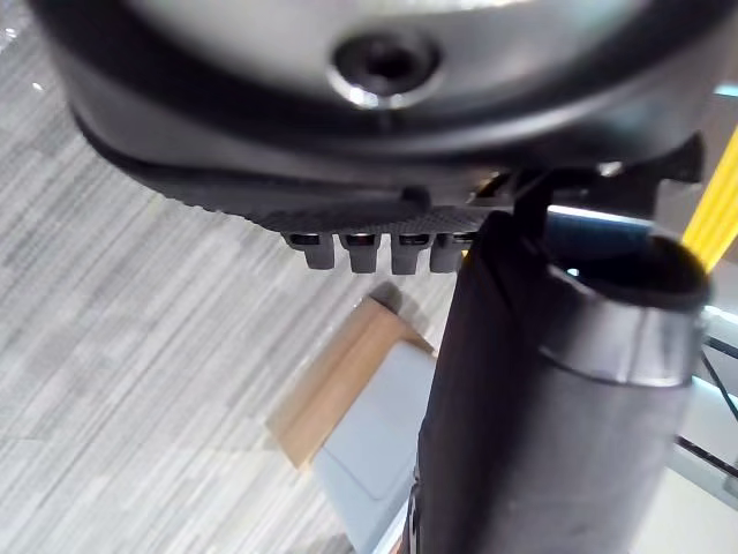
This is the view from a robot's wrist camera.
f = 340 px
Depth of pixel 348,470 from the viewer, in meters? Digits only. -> 1.019
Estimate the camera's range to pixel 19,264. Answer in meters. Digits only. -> 0.593
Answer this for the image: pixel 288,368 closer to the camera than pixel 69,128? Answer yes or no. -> no
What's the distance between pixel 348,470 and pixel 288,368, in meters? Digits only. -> 0.392
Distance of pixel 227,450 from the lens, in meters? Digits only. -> 1.182
